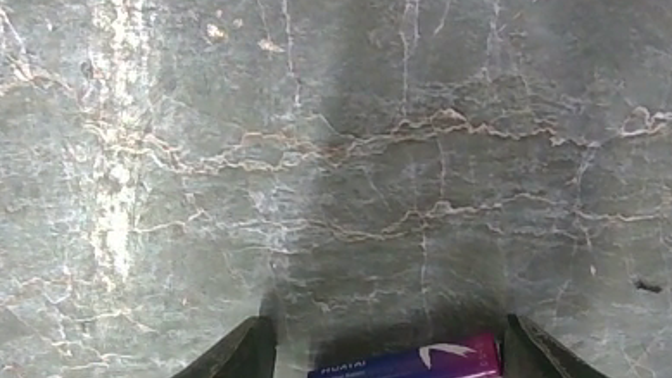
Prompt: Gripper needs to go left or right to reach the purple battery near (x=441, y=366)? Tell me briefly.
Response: Right for the purple battery near (x=441, y=366).

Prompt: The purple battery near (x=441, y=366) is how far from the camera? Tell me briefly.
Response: About 0.149 metres.

